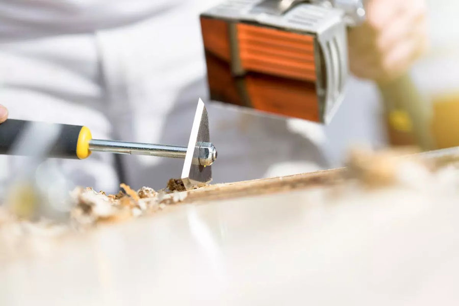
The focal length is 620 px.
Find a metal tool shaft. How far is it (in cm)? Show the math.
Position in the image: (154, 149)
Endpoints: (89, 144), (215, 154)
Size in pixels = √((215 - 89)² + (154 - 144)²) = 126 px
Physical size ≈ 10.5 cm
Depth = focal length × physical size / size in pixels = 620 × 10.5 / 126 = 51.7 cm
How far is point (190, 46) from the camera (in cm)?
68.7
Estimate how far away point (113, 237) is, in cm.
47.1
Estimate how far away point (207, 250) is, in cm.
45.9
